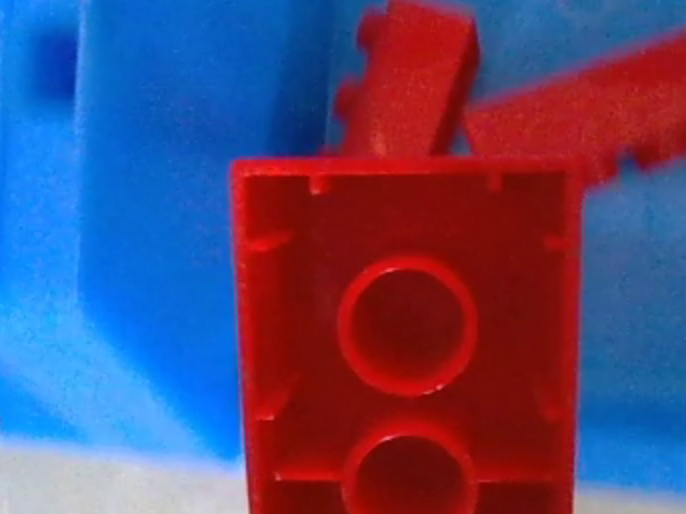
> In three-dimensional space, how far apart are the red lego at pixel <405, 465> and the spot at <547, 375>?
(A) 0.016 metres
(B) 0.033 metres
(A)
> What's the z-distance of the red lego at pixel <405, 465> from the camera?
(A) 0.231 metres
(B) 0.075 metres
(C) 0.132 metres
(B)
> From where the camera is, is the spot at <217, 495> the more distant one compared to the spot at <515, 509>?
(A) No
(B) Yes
(B)
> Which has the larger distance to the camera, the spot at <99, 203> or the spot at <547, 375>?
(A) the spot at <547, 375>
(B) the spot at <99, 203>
(B)
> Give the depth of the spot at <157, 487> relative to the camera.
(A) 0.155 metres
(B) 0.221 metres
(B)
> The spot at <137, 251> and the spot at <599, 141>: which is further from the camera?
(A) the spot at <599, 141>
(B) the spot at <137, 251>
(A)
